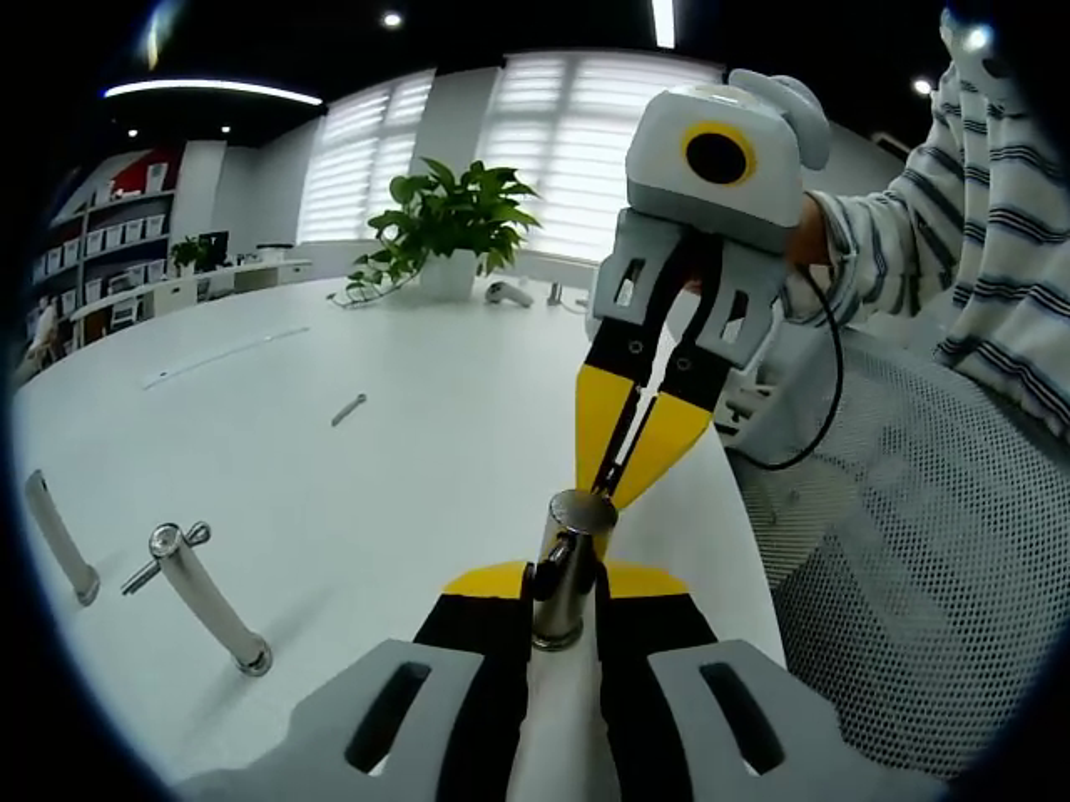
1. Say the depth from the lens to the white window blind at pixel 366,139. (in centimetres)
It's 234.0 centimetres away.
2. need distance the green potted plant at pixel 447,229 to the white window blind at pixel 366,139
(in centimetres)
I get 324.7 centimetres.
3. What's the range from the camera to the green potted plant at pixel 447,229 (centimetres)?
The green potted plant at pixel 447,229 sits about 68.3 centimetres away.
